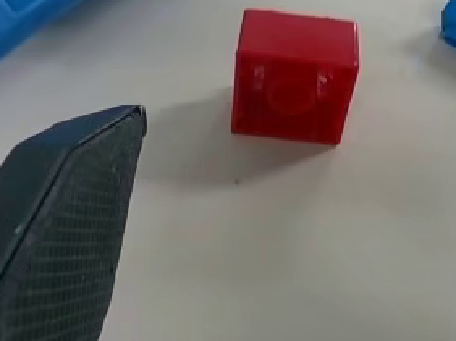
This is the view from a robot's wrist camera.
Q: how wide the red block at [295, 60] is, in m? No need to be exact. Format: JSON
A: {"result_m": 0.03}
